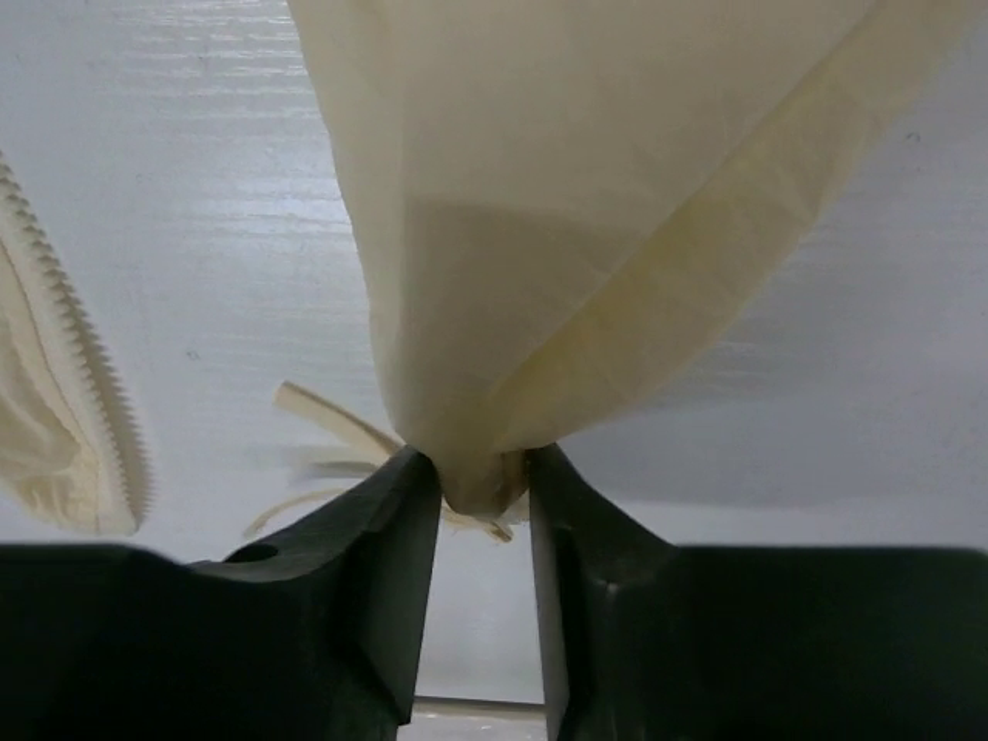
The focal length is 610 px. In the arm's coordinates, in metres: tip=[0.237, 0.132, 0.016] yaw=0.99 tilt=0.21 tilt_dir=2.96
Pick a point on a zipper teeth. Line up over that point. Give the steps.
Zipper teeth: at (94, 394)
Where the gripper would land: (484, 443)
Error right in the picture ≈ -0.105 m
Error up in the picture ≈ 0.004 m
Picture right, in the arm's axes = (cos(yaw), sin(yaw)) = (cos(0.99), sin(0.99)) = (0.549, 0.836)
Picture up, in the arm's axes = (-sin(yaw), cos(yaw)) = (-0.836, 0.549)
Move = error right × picture right + error up × picture up = -0.105 × (0.549, 0.836) + 0.004 × (-0.836, 0.549) = (-0.061, -0.086) m
Target = tip + move = (0.237, 0.132) + (-0.061, -0.086) = (0.176, 0.046) m
Distance to move = √((-0.061)² + (-0.086)²) = 0.105 m
Lined up already (within 0.02 m)? 0.105 ≥ 0.02, so no
